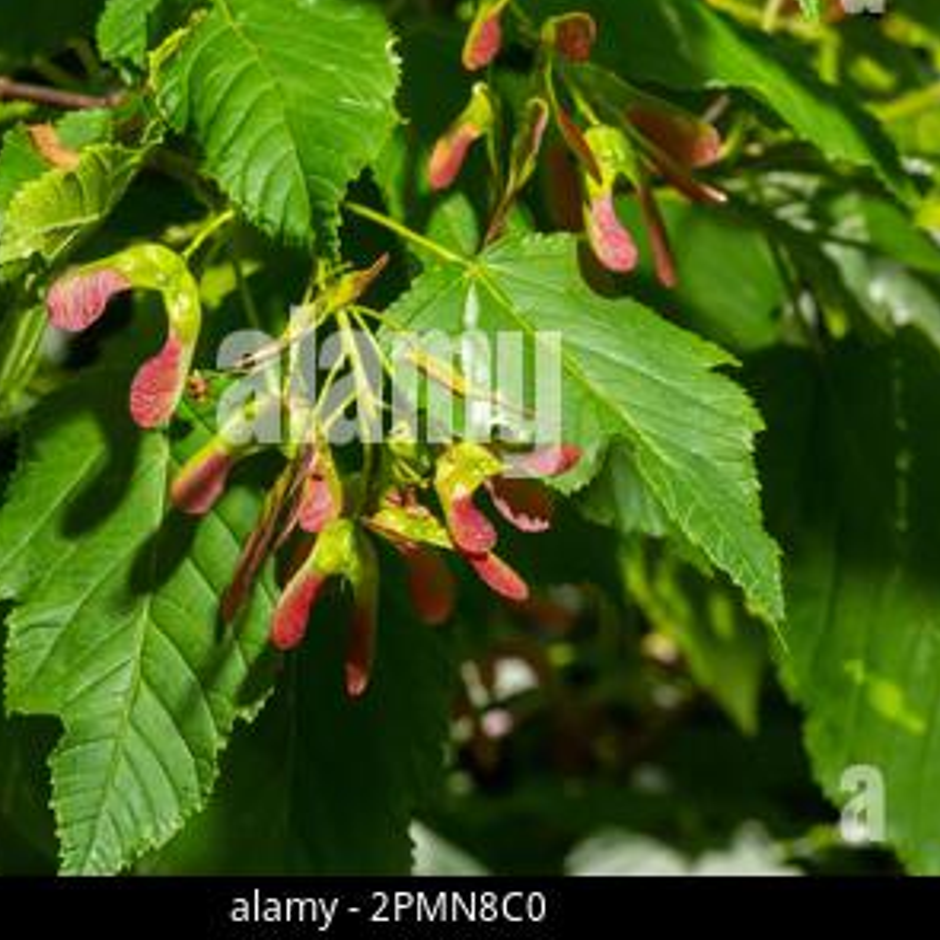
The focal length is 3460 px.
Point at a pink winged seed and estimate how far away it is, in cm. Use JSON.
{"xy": [157, 387], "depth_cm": 46.0}
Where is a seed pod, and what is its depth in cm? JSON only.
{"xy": [180, 310], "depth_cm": 46.0}
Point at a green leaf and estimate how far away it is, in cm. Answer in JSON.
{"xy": [119, 622], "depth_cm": 48.2}
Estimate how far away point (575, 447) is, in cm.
45.5
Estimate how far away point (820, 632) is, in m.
0.60
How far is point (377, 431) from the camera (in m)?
0.46
